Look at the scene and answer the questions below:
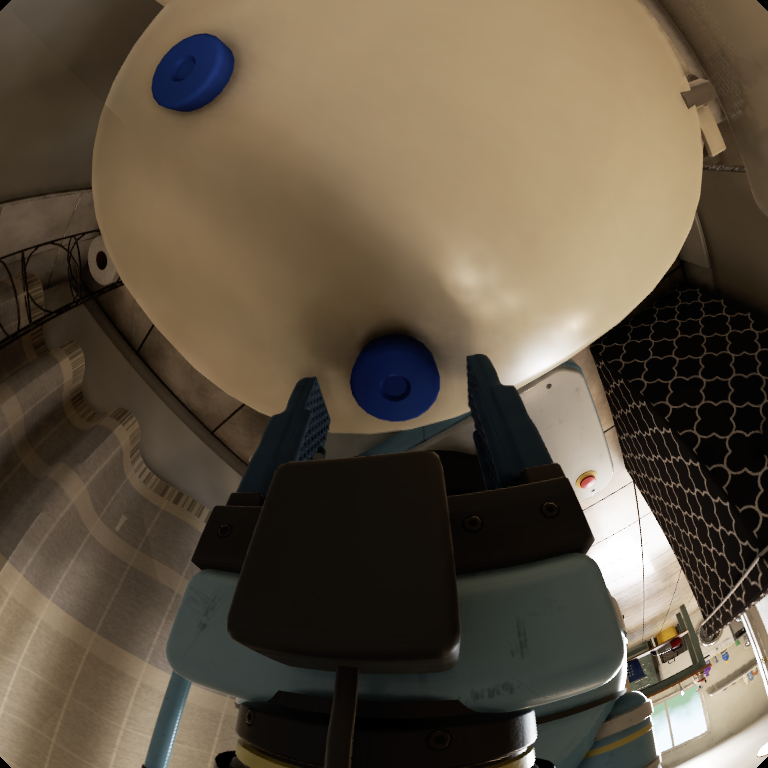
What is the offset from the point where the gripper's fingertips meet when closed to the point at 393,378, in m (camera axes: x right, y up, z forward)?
(0.000, 0.006, 0.001)

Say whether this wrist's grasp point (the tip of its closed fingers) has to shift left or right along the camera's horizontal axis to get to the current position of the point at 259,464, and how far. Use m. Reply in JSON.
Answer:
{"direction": "left", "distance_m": 0.049}

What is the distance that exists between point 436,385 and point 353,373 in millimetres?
41

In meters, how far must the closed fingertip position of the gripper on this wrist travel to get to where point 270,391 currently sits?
0.079

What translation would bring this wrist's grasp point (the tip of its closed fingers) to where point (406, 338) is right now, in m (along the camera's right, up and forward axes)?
(0.006, 0.025, 0.000)

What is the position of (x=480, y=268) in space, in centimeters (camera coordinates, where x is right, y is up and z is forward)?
(4.6, 5.5, 14.2)

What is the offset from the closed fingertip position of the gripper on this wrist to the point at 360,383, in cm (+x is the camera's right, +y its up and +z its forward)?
(-1.7, 0.3, 0.1)

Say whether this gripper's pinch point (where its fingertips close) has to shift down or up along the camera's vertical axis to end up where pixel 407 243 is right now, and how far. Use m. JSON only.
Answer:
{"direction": "up", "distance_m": 0.068}

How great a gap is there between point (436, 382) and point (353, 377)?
41 mm

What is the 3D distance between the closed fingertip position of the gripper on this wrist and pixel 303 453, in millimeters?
56

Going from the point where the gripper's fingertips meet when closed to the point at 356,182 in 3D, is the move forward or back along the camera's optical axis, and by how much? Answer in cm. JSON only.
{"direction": "back", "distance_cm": 3.2}

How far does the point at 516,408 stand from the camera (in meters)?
0.107

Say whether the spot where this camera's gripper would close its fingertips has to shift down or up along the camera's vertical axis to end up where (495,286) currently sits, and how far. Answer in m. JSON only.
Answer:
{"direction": "up", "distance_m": 0.050}

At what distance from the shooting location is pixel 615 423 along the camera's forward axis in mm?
675

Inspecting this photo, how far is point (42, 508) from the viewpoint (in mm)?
247

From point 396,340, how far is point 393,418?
42mm

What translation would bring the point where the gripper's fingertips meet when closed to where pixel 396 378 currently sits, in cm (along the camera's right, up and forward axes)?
(0.1, 0.6, 0.0)

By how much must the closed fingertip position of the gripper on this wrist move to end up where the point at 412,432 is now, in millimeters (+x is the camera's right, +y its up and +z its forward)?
(42, -78, 375)

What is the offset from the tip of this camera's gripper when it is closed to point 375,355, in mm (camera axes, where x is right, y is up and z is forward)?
(-9, 16, -8)

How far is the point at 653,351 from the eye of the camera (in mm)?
456
